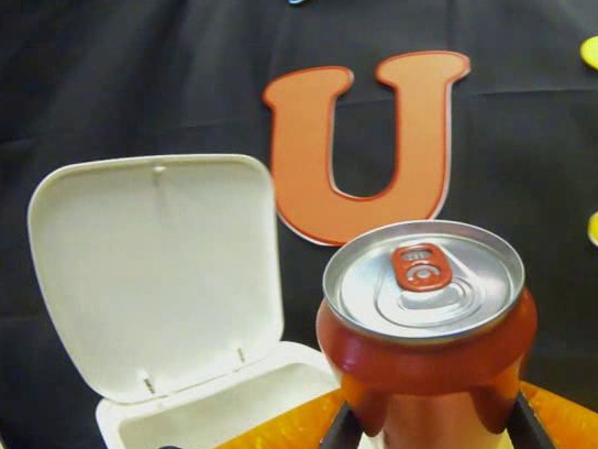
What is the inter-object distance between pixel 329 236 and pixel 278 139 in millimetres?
185

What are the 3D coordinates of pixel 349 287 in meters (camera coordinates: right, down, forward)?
(0.013, 0.019, 0.091)

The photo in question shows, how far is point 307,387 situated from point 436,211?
0.277 meters

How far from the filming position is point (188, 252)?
0.246 meters

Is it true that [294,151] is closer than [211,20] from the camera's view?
Yes

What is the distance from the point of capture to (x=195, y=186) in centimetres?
24.2

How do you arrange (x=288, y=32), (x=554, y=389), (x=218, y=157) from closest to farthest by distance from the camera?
(x=218, y=157) < (x=554, y=389) < (x=288, y=32)

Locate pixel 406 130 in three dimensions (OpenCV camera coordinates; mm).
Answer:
(129, -138, 421)

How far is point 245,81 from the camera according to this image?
0.563 metres

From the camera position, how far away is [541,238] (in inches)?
13.04

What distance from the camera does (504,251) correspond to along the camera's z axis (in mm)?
82

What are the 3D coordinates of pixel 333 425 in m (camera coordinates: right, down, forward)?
(0.005, 0.077, 0.103)

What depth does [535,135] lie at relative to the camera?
12.82 inches

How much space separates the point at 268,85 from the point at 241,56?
105 mm

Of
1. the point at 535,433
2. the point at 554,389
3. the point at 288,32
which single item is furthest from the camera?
the point at 288,32

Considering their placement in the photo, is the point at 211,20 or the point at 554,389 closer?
the point at 554,389

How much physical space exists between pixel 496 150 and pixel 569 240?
153 mm

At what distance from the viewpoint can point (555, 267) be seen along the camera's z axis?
1.058ft

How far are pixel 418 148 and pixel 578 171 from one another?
20.1 centimetres

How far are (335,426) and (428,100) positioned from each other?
0.422 m

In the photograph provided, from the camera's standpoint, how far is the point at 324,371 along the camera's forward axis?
0.871 feet

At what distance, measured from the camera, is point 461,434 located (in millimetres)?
84

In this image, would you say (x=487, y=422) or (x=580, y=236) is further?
(x=580, y=236)
